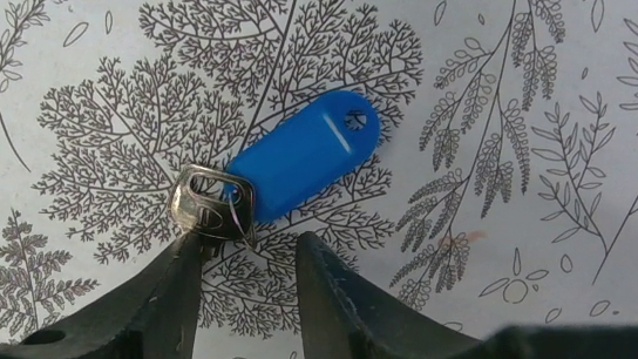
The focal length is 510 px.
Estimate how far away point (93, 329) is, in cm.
7.8
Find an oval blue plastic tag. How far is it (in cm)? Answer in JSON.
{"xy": [319, 144], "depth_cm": 14.1}
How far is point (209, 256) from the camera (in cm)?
15.4
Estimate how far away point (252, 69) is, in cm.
14.2
